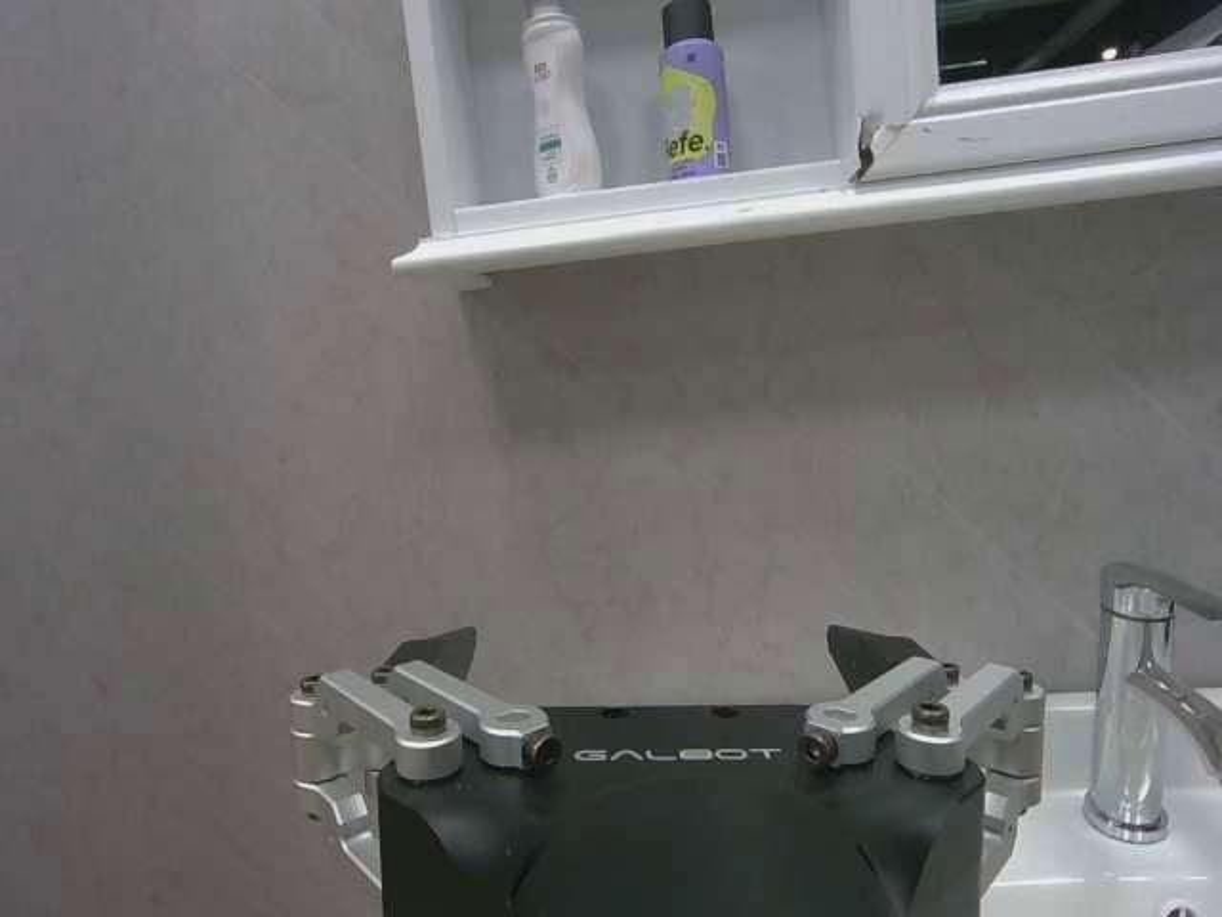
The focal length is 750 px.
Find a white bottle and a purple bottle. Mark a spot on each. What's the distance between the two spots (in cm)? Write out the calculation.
White bottle: at (566, 157), depth: about 50.4 cm
Purple bottle: at (694, 62), depth: about 48.9 cm
Difference across the image: about 10.3 cm
Depth difference = 50.4 - 48.9 = 1.5 cm
Straight-line distance = sqrt(difference across the image^2 + depth difference^2) = sqrt(10.3^2 + 1.5^2) = 10.4 cm
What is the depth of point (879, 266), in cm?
56.1
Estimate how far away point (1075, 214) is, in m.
0.54
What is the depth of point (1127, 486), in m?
0.56
